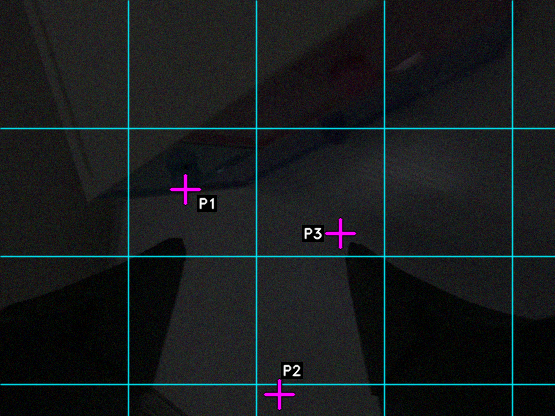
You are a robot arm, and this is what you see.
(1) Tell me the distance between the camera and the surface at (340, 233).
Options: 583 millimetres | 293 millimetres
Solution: 293 millimetres
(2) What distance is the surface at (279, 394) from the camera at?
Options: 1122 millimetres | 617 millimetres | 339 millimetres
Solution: 339 millimetres
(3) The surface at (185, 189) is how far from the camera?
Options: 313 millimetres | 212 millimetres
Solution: 212 millimetres
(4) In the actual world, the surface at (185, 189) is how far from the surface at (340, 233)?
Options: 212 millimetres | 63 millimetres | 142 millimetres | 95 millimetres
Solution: 142 millimetres
